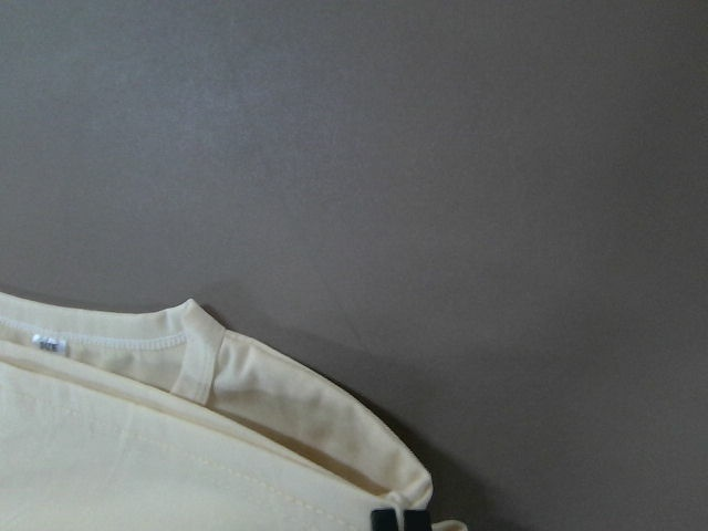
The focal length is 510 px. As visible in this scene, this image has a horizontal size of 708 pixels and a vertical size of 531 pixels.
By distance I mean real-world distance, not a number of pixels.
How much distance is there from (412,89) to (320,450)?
5.66 inches

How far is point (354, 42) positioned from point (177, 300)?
5.19 inches

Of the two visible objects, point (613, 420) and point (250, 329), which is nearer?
point (613, 420)

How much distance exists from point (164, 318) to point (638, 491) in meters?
0.195

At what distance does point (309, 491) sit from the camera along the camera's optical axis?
0.188 metres

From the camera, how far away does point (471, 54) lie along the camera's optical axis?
0.189 metres

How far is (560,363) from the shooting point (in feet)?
0.585

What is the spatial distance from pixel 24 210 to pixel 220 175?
0.111m

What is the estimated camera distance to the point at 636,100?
172 mm

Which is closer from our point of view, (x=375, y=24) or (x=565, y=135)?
(x=565, y=135)

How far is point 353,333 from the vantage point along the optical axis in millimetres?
201

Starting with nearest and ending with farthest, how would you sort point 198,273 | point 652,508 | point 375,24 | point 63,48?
point 652,508
point 375,24
point 198,273
point 63,48

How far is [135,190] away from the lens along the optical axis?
0.764ft

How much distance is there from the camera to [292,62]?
21.0 centimetres

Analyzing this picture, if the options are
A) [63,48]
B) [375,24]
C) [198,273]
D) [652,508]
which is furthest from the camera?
[63,48]

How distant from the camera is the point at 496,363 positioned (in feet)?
0.606

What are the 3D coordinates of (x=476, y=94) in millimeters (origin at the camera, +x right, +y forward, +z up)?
(44, 188, 62)

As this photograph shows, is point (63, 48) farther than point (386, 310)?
Yes

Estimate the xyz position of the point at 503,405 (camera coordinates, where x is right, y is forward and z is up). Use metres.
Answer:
(0.053, 0.184, -0.051)

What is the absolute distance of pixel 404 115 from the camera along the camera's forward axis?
0.643 feet

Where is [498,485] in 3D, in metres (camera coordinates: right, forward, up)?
(0.051, 0.184, -0.080)

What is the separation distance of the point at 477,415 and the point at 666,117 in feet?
0.396

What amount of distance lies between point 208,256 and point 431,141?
106 mm
